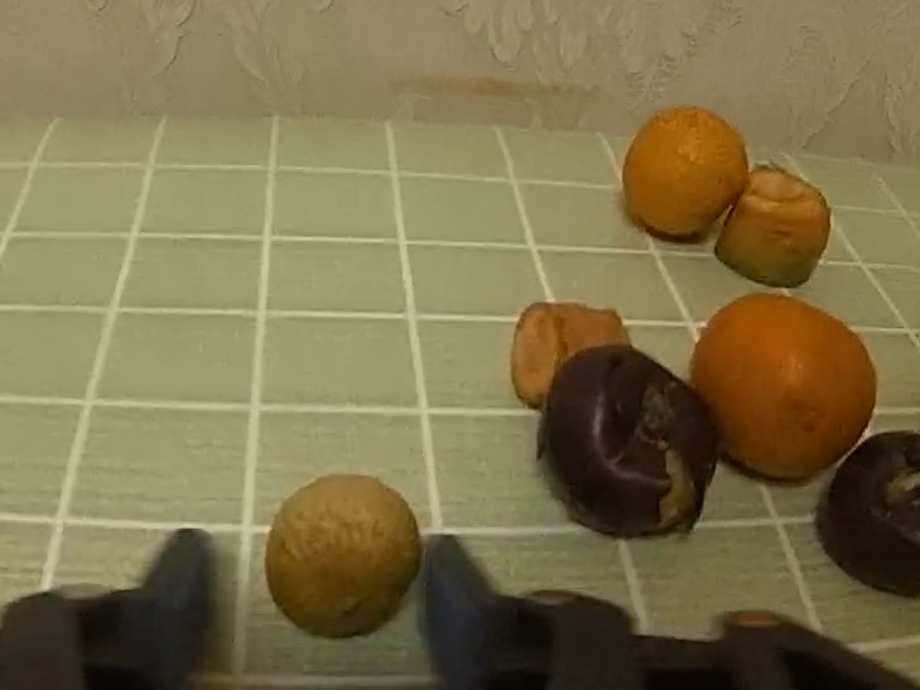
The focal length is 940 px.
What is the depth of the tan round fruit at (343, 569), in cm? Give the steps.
Real size ≈ 2.7 cm
Opposite edges: (343, 474), (343, 637)
Size in pixels = 637 - 474 = 163 px
Distance = focal length * real size / size in pixels = 940 * 2.7 / 163 = 15.6 cm
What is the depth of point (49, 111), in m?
0.334
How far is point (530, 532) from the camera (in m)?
0.181
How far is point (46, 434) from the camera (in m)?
0.198
